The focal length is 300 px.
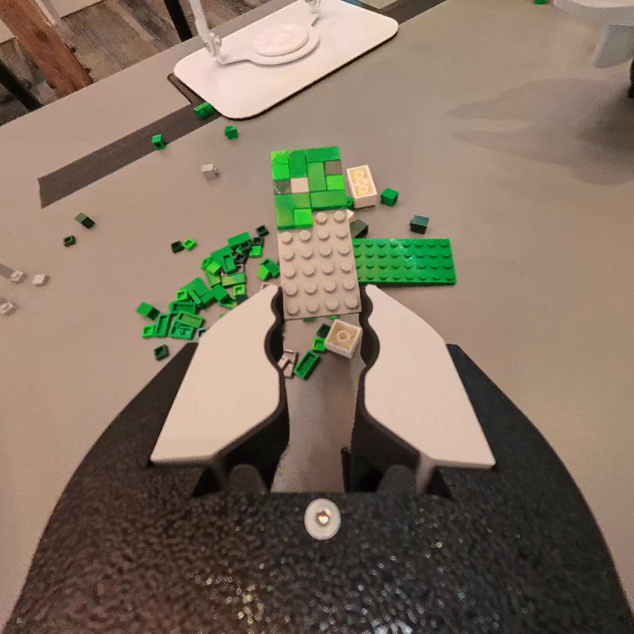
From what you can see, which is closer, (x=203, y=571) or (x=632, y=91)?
(x=203, y=571)

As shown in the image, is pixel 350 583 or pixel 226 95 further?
pixel 226 95

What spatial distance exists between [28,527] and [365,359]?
0.20 metres

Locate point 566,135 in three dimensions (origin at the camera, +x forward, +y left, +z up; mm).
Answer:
(225, -191, 139)

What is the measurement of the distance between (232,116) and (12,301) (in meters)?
0.24

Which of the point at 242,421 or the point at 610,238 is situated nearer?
the point at 242,421

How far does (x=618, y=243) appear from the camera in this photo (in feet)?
0.60

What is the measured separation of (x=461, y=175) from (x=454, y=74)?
5.33 inches

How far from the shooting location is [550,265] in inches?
7.16

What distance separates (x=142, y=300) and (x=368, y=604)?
220 millimetres

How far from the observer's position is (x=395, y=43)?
31.5cm

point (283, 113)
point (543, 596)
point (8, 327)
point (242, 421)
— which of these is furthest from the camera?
point (283, 113)

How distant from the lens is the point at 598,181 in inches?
8.00

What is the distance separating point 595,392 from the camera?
14.9 cm

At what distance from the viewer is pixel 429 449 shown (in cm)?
6.5

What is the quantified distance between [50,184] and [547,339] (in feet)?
1.39

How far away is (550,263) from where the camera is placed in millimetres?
182

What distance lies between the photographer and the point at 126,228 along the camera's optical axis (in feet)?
0.80

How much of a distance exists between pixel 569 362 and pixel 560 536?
140 millimetres

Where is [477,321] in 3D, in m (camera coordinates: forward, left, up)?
(0.173, -0.093, -0.002)

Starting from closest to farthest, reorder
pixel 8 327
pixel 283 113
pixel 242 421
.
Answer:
pixel 242 421 → pixel 8 327 → pixel 283 113

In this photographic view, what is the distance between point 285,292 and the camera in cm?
12.5

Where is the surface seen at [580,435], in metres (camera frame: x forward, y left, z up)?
(0.143, -0.125, -0.056)
